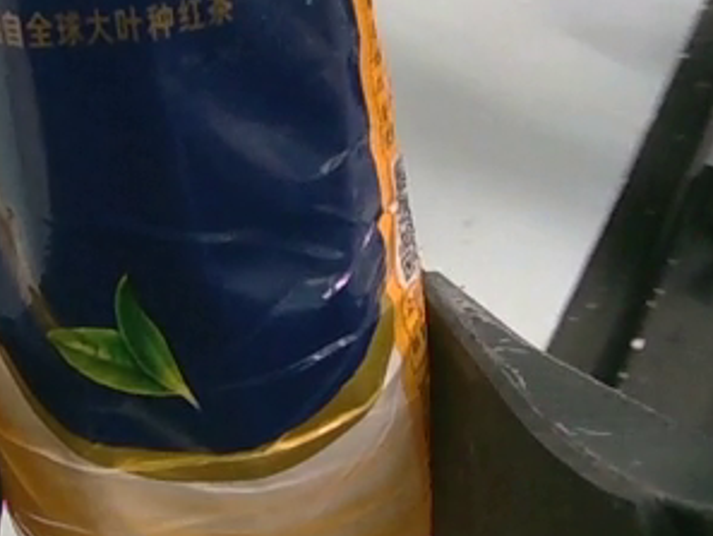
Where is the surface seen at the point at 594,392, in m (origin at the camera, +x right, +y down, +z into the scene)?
(0.023, 0.012, 0.098)

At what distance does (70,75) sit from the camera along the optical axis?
79 mm

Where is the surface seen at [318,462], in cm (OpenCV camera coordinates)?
(-0.5, 2.2, 11.0)

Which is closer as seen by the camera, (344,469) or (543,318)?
(344,469)

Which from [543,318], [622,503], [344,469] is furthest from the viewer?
[543,318]

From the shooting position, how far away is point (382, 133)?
0.101 m

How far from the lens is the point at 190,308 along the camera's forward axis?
0.094 m

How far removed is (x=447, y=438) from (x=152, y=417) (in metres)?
0.039

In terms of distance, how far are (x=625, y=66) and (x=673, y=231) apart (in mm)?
88

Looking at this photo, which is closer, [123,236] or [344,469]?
[123,236]

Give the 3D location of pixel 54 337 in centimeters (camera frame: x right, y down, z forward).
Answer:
(-3.2, 0.7, 9.6)

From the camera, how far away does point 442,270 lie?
0.443m

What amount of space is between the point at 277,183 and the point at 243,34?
1.6 cm

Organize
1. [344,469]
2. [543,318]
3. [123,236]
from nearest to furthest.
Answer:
[123,236], [344,469], [543,318]

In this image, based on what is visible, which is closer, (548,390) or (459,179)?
(548,390)

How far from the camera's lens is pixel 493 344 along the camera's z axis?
0.113m

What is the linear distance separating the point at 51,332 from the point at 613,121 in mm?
418

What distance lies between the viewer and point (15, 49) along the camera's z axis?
7.7 cm

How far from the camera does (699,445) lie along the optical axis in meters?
0.086

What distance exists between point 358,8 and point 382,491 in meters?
0.060

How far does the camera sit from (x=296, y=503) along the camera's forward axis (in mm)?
112

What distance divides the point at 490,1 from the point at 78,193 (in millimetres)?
432

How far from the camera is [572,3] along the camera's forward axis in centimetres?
49.1
